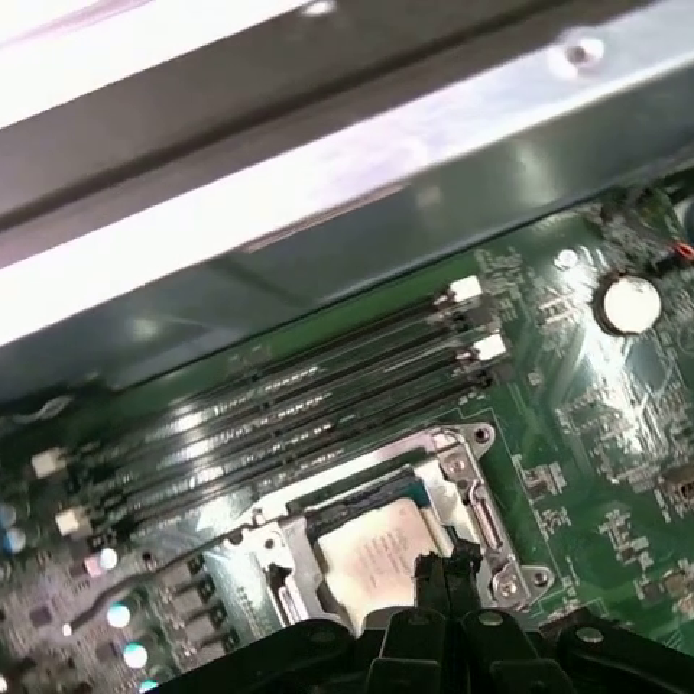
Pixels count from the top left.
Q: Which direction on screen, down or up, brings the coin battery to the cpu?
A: down
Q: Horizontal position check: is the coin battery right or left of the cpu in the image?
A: right
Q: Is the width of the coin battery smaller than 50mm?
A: yes
